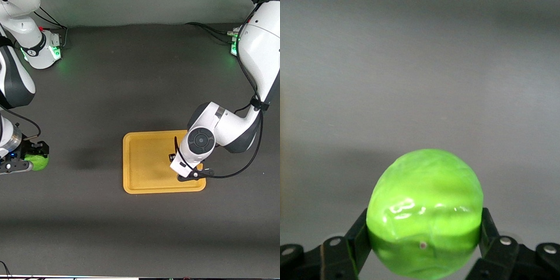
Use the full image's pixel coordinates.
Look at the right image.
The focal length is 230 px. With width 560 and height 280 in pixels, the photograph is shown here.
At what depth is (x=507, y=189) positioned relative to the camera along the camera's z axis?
359 millimetres

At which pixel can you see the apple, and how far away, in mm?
[423, 210], 129 mm

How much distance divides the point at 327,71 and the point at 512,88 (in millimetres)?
285

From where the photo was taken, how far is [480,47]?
12.95 inches

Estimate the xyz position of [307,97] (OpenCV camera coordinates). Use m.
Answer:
(-0.175, -0.067, 0.366)

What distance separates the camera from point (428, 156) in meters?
0.161

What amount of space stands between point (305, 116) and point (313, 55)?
9.6 centimetres

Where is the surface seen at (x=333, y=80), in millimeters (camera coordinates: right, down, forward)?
(-132, -91, 358)

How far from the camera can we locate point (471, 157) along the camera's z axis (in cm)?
35.6

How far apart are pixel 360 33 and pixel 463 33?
15.3 centimetres

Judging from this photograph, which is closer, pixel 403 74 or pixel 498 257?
pixel 498 257

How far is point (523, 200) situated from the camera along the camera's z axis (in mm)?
359

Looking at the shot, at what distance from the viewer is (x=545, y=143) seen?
0.342 m

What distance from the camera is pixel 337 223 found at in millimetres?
396

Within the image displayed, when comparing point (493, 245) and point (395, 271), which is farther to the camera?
point (395, 271)

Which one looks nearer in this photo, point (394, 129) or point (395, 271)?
point (395, 271)

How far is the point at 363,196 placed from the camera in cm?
38.4

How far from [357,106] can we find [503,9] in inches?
10.29
